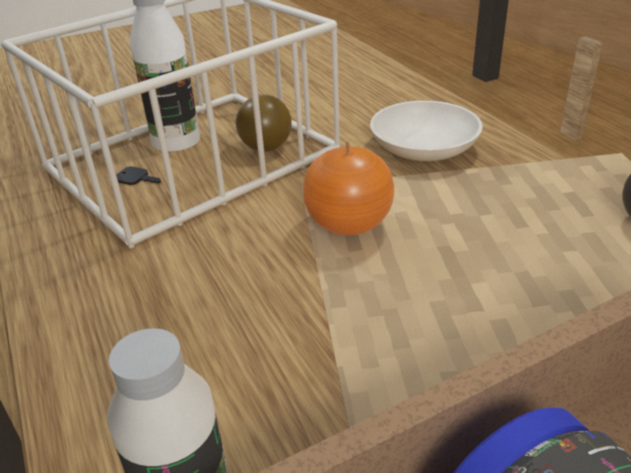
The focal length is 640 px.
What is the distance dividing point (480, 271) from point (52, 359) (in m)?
0.312

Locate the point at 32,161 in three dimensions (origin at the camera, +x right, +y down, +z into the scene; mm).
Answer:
(-293, -78, 663)

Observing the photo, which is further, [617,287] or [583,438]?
[617,287]

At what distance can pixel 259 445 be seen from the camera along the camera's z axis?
14.50 inches

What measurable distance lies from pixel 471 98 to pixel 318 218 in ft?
8.041

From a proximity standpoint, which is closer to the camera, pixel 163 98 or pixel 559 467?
pixel 559 467

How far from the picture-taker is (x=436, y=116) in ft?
2.205

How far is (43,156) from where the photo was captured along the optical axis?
0.637m

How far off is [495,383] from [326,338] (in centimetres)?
15.5

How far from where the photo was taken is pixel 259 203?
57.7 cm

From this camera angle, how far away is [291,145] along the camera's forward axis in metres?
0.665

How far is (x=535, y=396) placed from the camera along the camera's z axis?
32.7 centimetres

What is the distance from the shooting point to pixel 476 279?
47.8 centimetres

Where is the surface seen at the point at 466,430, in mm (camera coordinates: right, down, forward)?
(73, 94, 310)

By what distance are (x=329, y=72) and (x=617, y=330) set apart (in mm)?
569

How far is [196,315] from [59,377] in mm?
98

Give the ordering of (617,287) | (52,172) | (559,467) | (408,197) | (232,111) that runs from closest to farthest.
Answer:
(559,467) < (617,287) < (408,197) < (52,172) < (232,111)

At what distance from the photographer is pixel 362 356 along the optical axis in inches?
16.53

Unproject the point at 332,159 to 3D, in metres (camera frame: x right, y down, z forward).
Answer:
(0.013, -0.060, 0.499)

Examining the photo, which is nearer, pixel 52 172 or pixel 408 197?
pixel 408 197

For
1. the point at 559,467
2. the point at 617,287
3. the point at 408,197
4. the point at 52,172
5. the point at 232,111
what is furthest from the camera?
the point at 232,111

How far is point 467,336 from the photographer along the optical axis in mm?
431

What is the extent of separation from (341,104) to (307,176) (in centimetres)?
25.7
